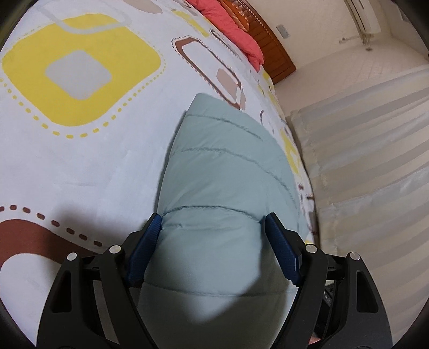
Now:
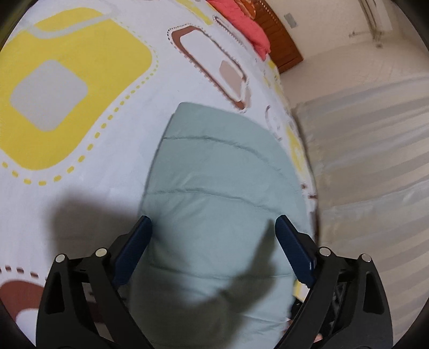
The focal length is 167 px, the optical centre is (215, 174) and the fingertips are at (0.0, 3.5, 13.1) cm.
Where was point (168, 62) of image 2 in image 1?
[174, 65]
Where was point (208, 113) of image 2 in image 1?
[219, 104]
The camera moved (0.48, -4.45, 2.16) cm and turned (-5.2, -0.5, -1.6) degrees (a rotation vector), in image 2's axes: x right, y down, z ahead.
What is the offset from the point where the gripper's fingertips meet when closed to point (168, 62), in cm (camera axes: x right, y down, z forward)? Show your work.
In image 1: (174, 65)
Lens distortion: too large to triangulate
Estimated depth ≈ 19.2 cm
Right of the camera ≈ -6.7 cm
Down from the camera ≈ -16.1 cm
Offset = (right, down, depth) - fingertips = (-6.7, -16.1, 19.2) - (0.0, 3.5, 13.1) = (-6.7, -19.6, 6.1) cm
Is that point where the fingertips would close? no
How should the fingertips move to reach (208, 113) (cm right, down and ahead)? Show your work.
In image 1: (219, 104)
Lens distortion: too large to triangulate
Estimated depth ≈ 15.6 cm
Right of the camera ≈ -0.6 cm
Down from the camera ≈ -6.0 cm
Offset = (right, down, depth) - fingertips = (-0.6, -6.0, 15.6) - (0.0, 3.5, 13.1) = (-0.6, -9.5, 2.5) cm
Is that point where the fingertips would close? no
